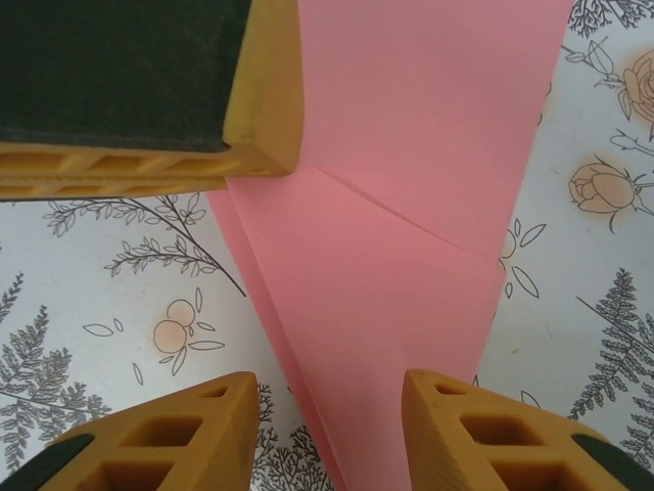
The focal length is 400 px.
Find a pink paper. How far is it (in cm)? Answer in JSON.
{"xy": [378, 299], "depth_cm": 11.7}
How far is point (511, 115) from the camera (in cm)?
12.5
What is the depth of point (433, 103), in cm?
12.5
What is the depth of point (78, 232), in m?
0.125
